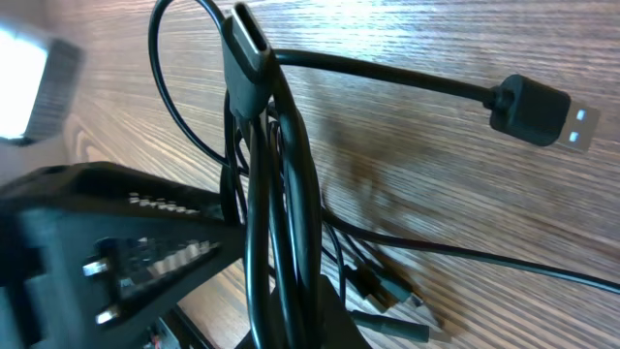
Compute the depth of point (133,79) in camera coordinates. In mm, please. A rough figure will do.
386 millimeters
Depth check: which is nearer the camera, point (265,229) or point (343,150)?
Point (265,229)
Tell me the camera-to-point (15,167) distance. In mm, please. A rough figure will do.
695 millimeters
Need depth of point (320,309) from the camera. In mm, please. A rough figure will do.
69 millimeters
